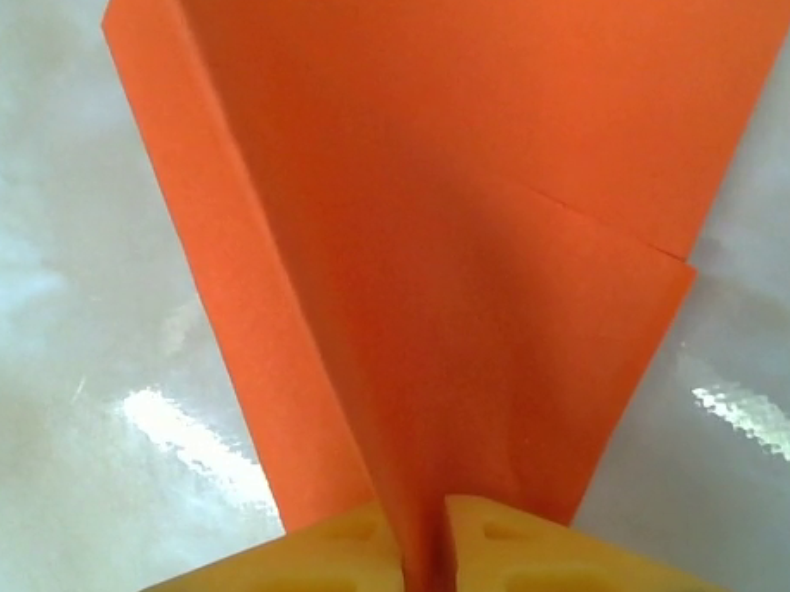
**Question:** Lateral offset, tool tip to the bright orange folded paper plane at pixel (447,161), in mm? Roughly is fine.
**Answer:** 2 to the right

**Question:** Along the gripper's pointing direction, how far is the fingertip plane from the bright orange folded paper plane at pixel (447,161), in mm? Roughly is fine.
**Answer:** 22

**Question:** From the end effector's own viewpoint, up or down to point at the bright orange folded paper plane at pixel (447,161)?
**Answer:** up

